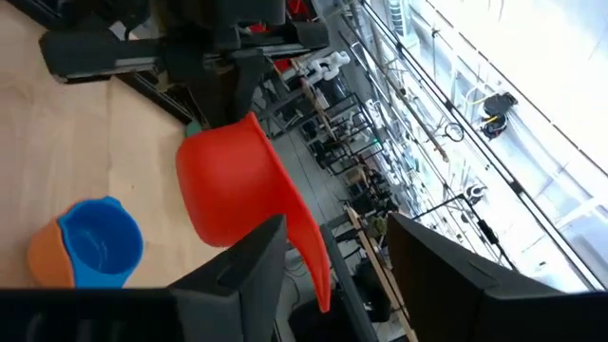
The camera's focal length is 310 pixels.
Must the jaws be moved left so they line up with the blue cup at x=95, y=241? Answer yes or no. yes
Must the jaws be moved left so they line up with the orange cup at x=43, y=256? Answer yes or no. yes
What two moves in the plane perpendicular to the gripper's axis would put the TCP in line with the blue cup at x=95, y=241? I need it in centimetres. 23 cm to the left, 12 cm down
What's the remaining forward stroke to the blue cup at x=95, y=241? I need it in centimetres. 18 cm
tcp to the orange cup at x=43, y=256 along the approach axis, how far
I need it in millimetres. 124 mm
